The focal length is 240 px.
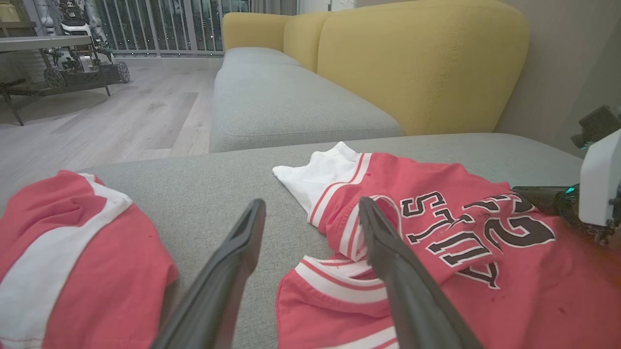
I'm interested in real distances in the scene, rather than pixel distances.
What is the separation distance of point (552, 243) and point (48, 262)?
39.9 cm

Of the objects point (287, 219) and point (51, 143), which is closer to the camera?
point (287, 219)

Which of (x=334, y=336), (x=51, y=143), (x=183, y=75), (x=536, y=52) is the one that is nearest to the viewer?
(x=334, y=336)

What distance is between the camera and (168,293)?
0.589 feet

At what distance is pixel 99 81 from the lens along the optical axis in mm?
2058

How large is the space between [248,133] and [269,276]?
1.439 ft

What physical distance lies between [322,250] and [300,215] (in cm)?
5.3

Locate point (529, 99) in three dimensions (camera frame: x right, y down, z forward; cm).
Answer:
(64.7, -25.5, 67.2)

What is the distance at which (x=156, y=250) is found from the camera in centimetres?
17.2

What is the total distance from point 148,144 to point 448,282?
143.0cm

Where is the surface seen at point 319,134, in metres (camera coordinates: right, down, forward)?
(0.024, -0.132, 0.613)

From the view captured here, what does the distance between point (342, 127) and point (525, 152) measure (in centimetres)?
40.1

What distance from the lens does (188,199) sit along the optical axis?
0.278 m

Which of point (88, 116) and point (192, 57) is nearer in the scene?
point (88, 116)

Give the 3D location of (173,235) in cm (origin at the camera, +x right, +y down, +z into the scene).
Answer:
(-13.4, 4.9, 22.9)

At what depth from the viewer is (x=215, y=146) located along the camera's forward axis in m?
0.591

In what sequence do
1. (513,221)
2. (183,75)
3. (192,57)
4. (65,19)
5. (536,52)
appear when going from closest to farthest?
(513,221) → (536,52) → (65,19) → (183,75) → (192,57)

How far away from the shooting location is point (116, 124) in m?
1.427

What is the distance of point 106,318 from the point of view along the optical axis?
13.8 cm

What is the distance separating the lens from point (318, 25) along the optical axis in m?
1.502

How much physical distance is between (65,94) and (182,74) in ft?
3.904

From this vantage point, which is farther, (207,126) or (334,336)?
(207,126)

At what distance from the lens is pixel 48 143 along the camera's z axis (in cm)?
116.1
